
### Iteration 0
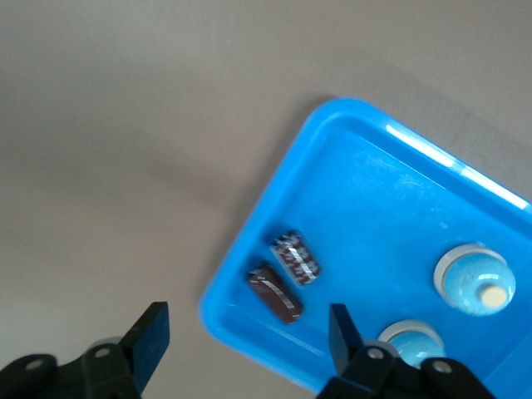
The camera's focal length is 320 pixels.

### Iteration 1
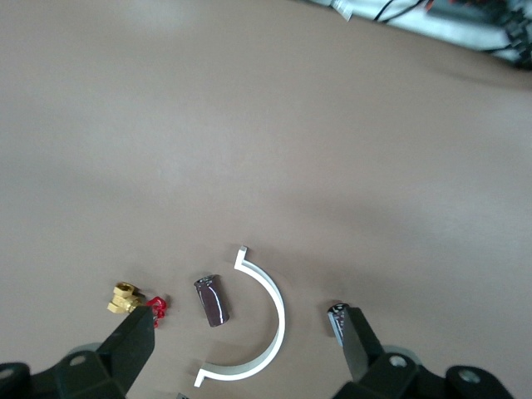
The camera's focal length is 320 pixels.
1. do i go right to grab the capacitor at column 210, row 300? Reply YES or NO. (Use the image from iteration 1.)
NO
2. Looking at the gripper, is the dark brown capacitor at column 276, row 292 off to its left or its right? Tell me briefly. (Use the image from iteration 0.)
Right, as far as I can tell.
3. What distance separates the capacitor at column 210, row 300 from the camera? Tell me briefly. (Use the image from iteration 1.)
Somewhere near 41.9 centimetres.
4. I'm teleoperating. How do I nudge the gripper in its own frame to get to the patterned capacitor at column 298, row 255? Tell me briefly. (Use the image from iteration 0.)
About 3.7 centimetres right, 0.3 centimetres up and 13.0 centimetres forward.
